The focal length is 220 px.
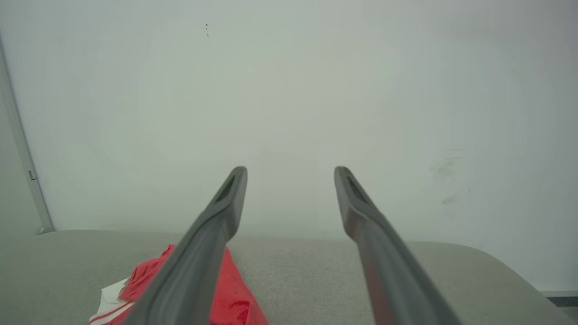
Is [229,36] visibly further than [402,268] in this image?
Yes

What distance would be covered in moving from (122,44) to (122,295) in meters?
0.68

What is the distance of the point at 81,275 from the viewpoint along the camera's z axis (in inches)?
14.97

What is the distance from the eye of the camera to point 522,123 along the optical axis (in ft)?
1.75

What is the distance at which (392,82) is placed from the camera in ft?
1.84

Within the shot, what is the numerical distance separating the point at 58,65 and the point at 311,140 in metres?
0.85

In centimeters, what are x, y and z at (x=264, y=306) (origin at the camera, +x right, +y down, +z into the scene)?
(-3.4, 20.7, 31.1)

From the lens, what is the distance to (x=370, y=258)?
7.1 centimetres

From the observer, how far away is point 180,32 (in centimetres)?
59.9

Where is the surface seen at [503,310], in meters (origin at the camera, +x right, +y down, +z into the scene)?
(0.301, 0.209, 0.286)

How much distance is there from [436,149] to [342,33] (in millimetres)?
393

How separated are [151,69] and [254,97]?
321 mm

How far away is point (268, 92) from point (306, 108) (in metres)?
0.12

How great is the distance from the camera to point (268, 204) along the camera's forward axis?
2.236ft

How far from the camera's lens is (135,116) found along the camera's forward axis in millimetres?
675

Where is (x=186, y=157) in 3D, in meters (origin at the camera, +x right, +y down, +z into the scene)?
(-0.316, -0.013, 0.683)

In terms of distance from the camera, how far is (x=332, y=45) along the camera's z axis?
0.56m

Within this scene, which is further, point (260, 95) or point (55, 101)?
point (55, 101)

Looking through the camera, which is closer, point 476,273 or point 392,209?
point 476,273

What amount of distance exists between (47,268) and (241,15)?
705 mm

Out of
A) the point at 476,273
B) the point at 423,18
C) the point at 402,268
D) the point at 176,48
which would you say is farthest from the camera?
the point at 176,48

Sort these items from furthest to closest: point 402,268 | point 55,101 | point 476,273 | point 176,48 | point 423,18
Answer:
point 55,101, point 176,48, point 423,18, point 476,273, point 402,268

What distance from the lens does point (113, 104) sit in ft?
2.22
